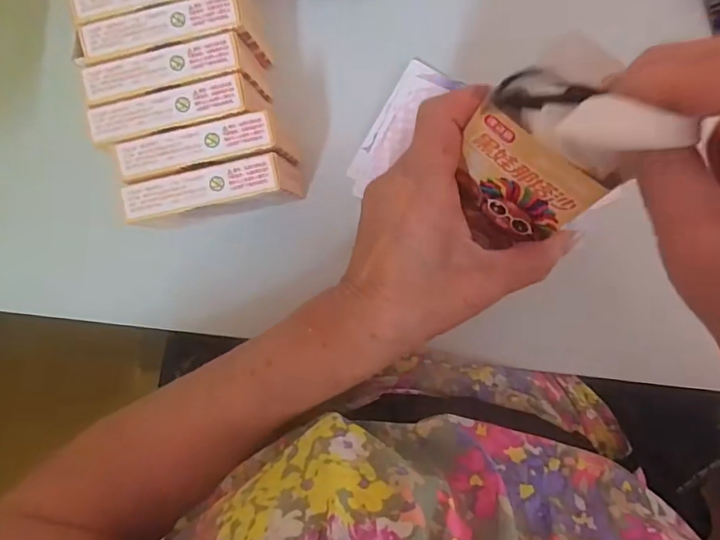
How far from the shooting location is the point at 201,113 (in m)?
0.266

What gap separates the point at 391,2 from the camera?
0.306 meters

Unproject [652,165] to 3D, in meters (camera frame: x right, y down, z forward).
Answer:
(0.099, -0.036, 0.161)

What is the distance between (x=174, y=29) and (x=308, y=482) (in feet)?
0.786

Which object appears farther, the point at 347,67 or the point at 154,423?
the point at 347,67

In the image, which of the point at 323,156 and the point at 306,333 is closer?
the point at 306,333

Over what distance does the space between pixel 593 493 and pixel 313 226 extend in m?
0.227

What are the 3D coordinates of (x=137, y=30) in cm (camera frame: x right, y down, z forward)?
(-11.9, -12.9, 26.3)

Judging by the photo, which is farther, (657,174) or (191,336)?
(191,336)

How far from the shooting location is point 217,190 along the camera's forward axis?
26.8cm

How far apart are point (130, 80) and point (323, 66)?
116mm

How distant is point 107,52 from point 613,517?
0.350 meters

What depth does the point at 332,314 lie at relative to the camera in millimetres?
244

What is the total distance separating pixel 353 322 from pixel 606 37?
10.02 inches

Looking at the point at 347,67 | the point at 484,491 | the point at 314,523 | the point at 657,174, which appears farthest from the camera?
the point at 347,67

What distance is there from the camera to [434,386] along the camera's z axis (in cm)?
29.0

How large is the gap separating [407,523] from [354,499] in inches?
0.96

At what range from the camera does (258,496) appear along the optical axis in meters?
0.225

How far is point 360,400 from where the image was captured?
28.5 centimetres

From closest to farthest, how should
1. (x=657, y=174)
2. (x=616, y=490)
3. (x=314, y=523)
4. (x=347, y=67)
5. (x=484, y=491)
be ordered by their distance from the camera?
(x=657, y=174) → (x=314, y=523) → (x=484, y=491) → (x=616, y=490) → (x=347, y=67)

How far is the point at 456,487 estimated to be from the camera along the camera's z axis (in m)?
0.228

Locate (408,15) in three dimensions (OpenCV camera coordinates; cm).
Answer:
(3.2, -16.6, 30.9)

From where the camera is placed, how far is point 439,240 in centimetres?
22.3
